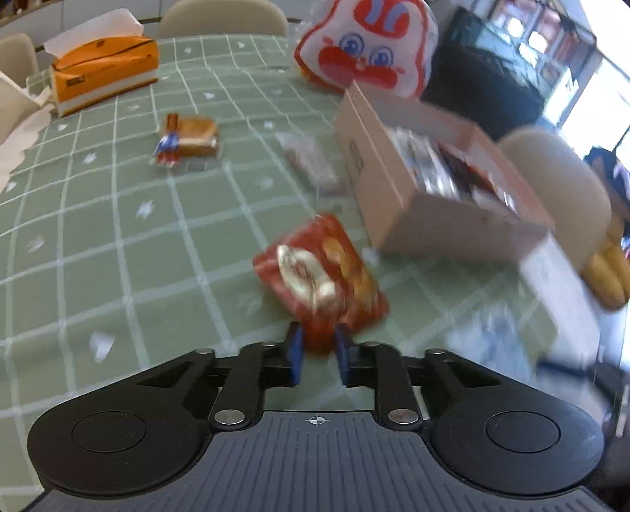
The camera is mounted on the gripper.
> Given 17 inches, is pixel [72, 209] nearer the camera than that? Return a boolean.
true
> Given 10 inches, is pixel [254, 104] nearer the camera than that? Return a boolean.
false
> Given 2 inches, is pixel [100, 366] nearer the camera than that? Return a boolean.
false
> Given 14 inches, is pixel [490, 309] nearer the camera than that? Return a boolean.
true
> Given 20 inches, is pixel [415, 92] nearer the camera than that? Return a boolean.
true
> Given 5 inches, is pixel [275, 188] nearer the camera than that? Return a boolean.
false
